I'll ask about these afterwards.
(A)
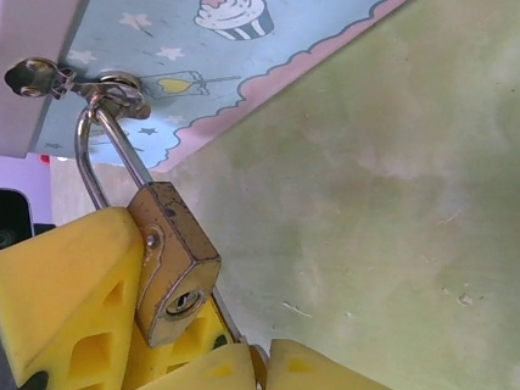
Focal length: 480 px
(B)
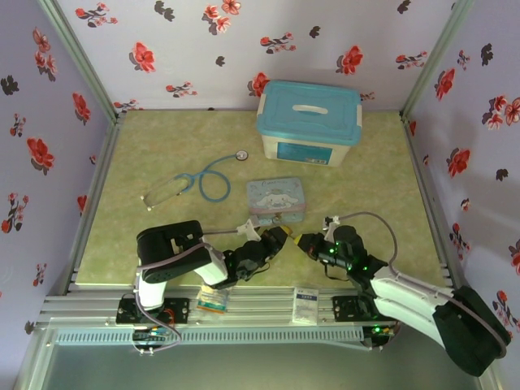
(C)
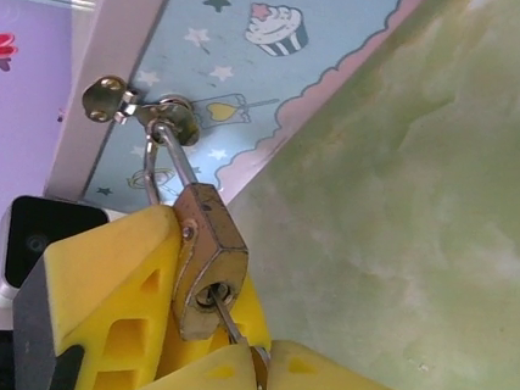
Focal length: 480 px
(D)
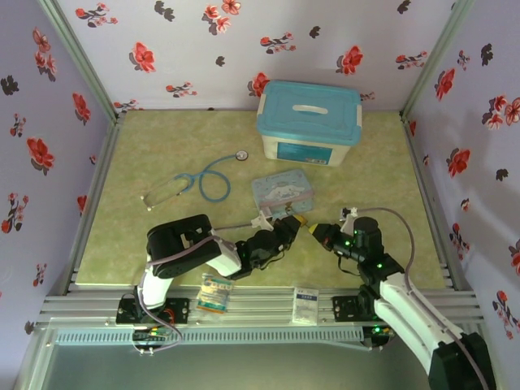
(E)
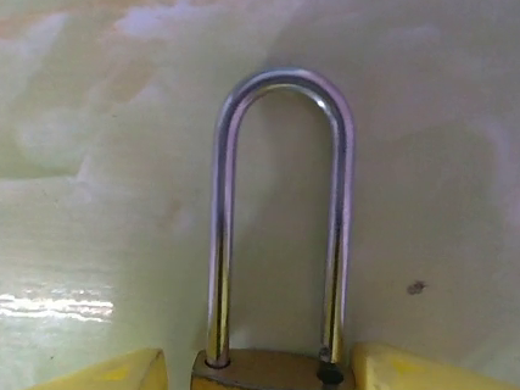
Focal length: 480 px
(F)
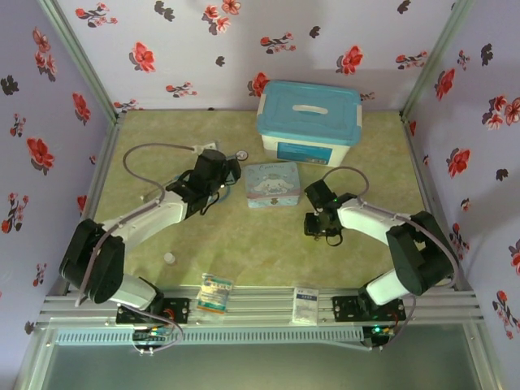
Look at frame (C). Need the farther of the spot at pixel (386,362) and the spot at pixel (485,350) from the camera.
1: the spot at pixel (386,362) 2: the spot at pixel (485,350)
1
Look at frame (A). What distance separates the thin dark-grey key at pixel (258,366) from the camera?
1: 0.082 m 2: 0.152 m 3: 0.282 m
1
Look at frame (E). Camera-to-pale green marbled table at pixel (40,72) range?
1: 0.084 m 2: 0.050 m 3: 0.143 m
1
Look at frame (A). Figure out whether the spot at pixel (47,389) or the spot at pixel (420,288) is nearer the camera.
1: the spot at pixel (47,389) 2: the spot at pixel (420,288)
1
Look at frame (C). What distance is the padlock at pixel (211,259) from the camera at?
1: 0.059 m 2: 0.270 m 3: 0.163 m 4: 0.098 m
4
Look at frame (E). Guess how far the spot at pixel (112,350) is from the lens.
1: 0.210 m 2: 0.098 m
2
